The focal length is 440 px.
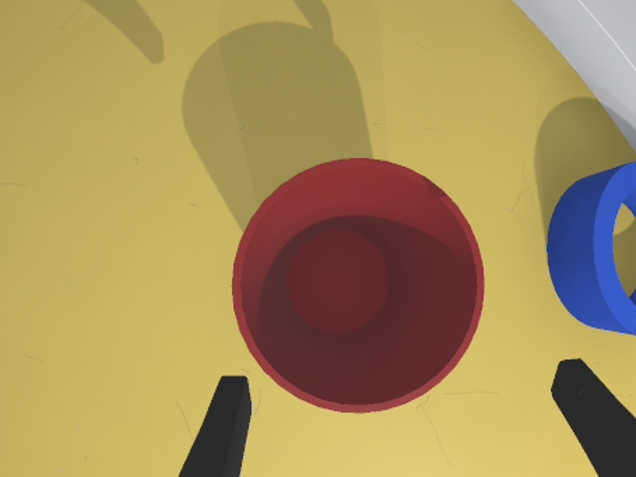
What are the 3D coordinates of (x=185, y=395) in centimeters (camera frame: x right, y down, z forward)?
(-7.6, 8.8, 22.8)

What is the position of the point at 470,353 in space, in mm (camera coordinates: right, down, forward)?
(89, 67, 237)

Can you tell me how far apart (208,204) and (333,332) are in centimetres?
9.8

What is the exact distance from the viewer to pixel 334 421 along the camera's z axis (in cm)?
23.1

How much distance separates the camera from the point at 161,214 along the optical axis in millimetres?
235

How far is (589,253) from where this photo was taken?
0.201 meters

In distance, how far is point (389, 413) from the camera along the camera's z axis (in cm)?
23.3

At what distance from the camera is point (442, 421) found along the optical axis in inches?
9.20

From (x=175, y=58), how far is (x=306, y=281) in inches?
6.19

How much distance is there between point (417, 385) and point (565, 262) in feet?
0.458

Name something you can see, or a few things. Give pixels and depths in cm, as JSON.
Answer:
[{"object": "cup", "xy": [358, 286], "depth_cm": 23.3}]

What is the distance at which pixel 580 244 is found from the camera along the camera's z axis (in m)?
0.208

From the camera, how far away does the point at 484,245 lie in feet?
0.796

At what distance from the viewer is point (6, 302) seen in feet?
0.740
